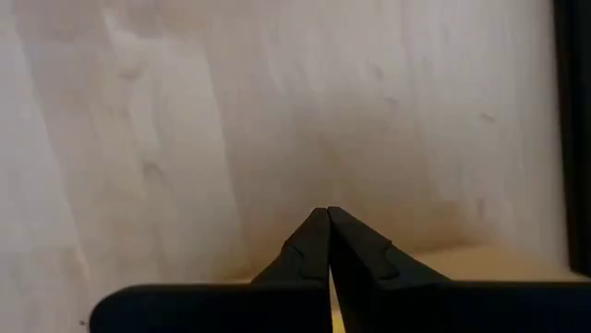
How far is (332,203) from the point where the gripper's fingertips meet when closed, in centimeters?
4.4

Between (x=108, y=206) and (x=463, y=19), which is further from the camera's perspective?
(x=108, y=206)

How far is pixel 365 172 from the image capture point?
0.149 meters

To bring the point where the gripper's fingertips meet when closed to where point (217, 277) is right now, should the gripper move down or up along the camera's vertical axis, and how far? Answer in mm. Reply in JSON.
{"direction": "down", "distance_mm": 41}

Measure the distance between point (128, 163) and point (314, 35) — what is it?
116 millimetres

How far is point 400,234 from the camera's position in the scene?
5.96 inches

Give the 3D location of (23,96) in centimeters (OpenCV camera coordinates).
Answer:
(-14.6, -3.8, 15.7)

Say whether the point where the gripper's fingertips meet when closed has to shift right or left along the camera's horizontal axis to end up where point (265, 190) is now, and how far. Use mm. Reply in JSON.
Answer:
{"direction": "left", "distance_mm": 27}

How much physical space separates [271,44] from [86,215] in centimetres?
13.6

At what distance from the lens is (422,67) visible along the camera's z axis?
0.140 m

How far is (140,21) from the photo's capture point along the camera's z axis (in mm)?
148

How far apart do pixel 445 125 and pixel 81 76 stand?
0.610 ft

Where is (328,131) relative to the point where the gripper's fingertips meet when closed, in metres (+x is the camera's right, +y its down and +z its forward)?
(0.005, -0.036, 0.039)

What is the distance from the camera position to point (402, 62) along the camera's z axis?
0.141m

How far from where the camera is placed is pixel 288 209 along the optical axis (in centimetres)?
15.4

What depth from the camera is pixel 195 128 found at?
0.500 feet

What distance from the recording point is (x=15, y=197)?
16.4 cm

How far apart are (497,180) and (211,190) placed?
14.3 cm

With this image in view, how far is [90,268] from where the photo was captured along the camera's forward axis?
0.166 m

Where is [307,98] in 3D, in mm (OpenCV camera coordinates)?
(5, -34, 146)

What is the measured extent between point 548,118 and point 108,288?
24.5 centimetres

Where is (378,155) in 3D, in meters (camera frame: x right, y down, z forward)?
(0.040, -0.006, 0.147)

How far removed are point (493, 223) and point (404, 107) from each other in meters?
0.073
